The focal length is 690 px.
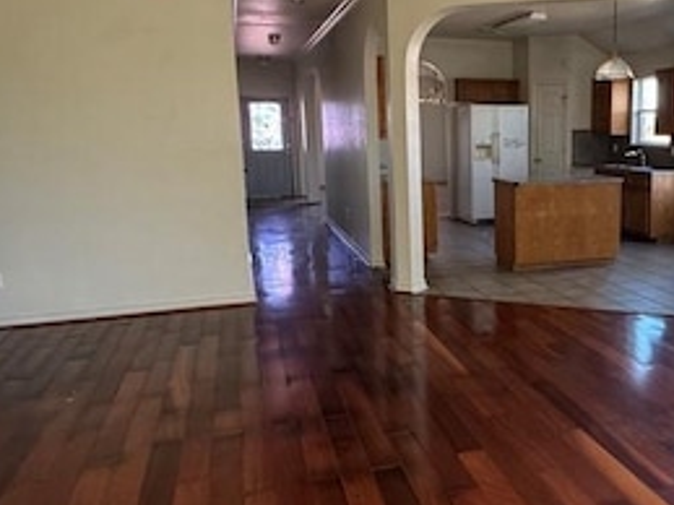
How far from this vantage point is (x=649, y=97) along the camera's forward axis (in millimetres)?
8108

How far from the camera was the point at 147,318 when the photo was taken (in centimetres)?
547

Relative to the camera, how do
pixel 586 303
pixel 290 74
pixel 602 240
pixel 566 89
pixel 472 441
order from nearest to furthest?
pixel 472 441
pixel 586 303
pixel 602 240
pixel 566 89
pixel 290 74

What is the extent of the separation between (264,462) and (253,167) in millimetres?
11229

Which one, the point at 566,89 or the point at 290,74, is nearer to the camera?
the point at 566,89

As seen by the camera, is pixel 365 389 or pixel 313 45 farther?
pixel 313 45

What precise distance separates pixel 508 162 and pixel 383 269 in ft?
11.7

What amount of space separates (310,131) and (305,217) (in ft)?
6.74

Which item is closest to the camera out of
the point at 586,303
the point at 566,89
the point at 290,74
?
the point at 586,303

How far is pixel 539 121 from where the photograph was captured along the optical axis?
9.22 m

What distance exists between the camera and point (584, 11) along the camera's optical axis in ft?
23.3

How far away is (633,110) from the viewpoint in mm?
8471

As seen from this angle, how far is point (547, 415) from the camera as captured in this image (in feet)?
10.1

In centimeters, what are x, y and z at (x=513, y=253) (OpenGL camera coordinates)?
(172, -1, -632)

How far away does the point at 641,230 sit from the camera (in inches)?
303

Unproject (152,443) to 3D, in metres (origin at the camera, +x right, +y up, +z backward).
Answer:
(-0.72, -0.82, -3.25)

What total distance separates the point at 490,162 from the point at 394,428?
678cm

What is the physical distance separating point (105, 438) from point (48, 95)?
280 cm

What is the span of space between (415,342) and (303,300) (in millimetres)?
1543

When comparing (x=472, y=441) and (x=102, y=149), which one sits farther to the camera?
(x=102, y=149)

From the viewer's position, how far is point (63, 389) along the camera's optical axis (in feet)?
13.3

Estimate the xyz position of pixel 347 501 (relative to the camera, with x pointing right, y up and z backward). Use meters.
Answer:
(0.07, -0.89, -2.55)

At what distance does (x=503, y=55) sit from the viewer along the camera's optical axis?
31.5 feet
